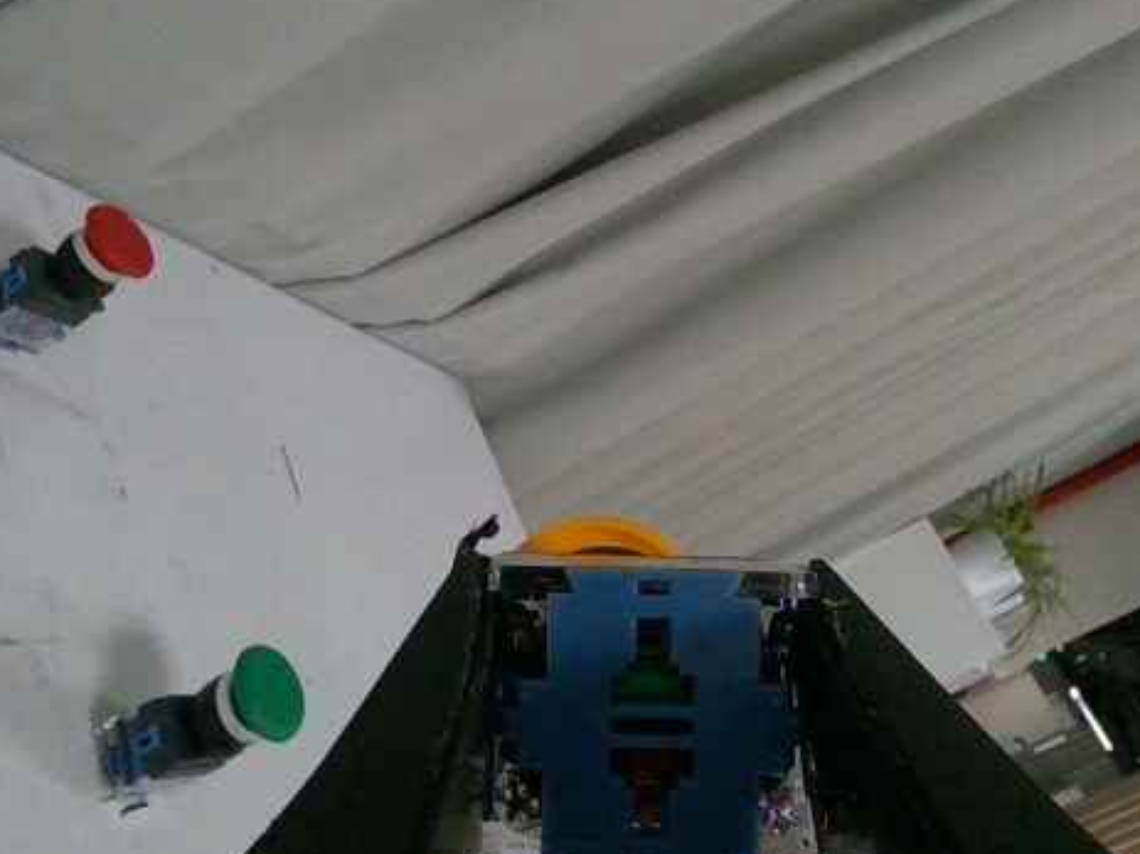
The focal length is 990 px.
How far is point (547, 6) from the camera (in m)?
0.559
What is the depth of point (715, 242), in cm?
84.0
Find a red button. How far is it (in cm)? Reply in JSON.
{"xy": [116, 239], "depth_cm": 44.3}
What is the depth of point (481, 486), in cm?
89.5
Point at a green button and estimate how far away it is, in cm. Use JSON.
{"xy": [264, 687], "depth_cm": 37.3}
